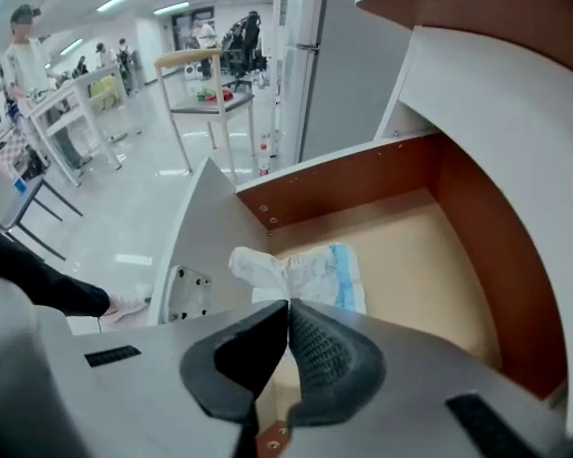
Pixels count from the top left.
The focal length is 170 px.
Compared with the spot at pixel (231, 302), is the spot at pixel (308, 153) closer to the camera? (yes/no)
no
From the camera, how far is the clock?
I don't see any clock in this image.
If I'm looking through this camera, how far away is the wad?
~14.1 centimeters
which is deeper the spot at pixel (192, 258) or the spot at pixel (172, 317)
the spot at pixel (192, 258)
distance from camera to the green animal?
The camera can't see the green animal from here.
